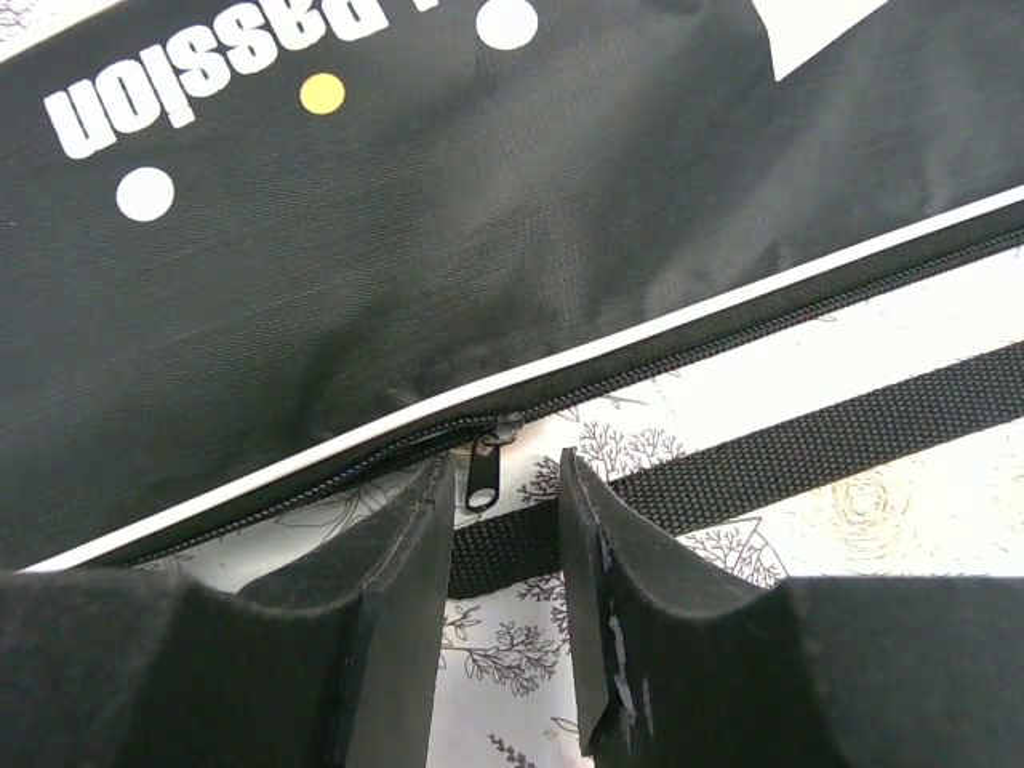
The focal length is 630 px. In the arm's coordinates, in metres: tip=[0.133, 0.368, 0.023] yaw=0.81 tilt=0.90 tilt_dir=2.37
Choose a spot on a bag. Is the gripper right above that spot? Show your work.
Bag: pixel (325, 244)
Going straight down, the gripper lands at: (506, 469)
Offset right in the picture ≈ -0.036 m
Offset up in the picture ≈ 0.047 m
Picture right, in the arm's axes = (cos(yaw), sin(yaw)) = (cos(0.81), sin(0.81)) = (0.689, 0.724)
Picture up, in the arm's axes = (-sin(yaw), cos(yaw)) = (-0.724, 0.689)
Move = offset right × picture right + offset up × picture up = -0.036 × (0.689, 0.724) + 0.047 × (-0.724, 0.689) = (-0.059, 0.006) m
Goal = tip + move = (0.133, 0.368) + (-0.059, 0.006) = (0.074, 0.374) m
Length of the move = √((-0.059)² + 0.006²) = 0.059 m
Lined up (within 0.02 m)? 0.059 ≥ 0.02, so no
